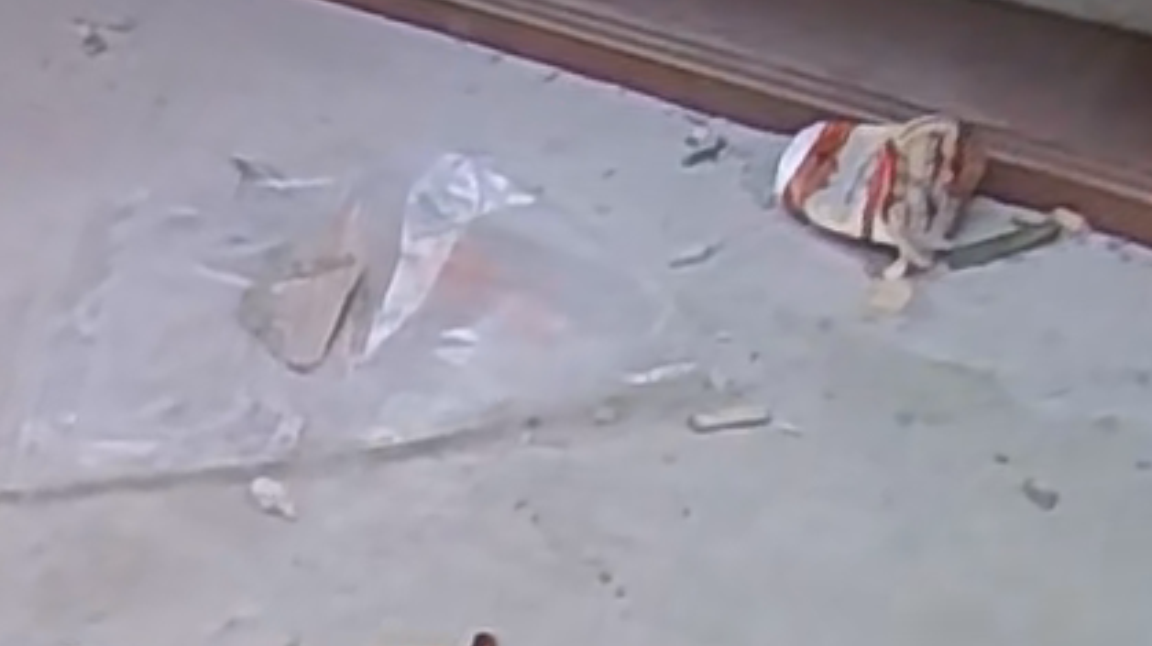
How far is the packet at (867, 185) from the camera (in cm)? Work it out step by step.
Opposite edges: (773, 182), (981, 182)
Actual span ≈ 10.0 cm
Span in pixels = 981 − 773 = 208 px
Focal length ≈ 1810 px
Distance from the camera = focal length × actual span ÷ span in pixels = 1810 × 10.0 ÷ 208 = 87.0 cm
